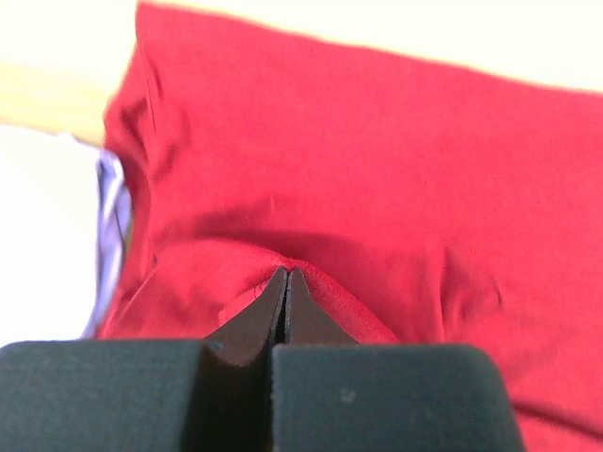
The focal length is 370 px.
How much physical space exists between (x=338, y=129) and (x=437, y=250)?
8.7cm

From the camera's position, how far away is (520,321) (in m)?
0.197

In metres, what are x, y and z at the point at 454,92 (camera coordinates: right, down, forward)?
(0.080, -0.070, 0.193)

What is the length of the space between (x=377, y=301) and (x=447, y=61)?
13.4 centimetres

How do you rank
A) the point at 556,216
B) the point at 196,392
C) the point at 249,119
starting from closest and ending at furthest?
the point at 196,392 < the point at 556,216 < the point at 249,119

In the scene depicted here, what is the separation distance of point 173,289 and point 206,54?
0.459ft

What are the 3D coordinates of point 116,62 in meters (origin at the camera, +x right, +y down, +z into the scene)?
(-0.119, -0.105, 0.237)

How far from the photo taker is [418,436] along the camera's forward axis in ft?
0.092

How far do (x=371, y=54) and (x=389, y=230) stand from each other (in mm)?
96

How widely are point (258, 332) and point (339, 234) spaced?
0.440ft

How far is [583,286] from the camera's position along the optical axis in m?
0.187

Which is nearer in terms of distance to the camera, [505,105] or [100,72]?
[505,105]

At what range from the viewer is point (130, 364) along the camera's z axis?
0.032 meters

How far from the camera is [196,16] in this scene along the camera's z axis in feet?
0.719

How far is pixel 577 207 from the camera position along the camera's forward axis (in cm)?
18.3

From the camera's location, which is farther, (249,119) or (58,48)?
(58,48)

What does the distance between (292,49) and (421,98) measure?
3.02 inches

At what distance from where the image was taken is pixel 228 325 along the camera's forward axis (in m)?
0.090

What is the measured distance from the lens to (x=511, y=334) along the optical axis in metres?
0.199

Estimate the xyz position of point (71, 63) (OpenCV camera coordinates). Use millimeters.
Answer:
(-152, -108, 245)

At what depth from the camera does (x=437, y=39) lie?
19.1 cm

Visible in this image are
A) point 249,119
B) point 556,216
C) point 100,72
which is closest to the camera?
point 556,216

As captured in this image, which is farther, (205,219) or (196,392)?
(205,219)
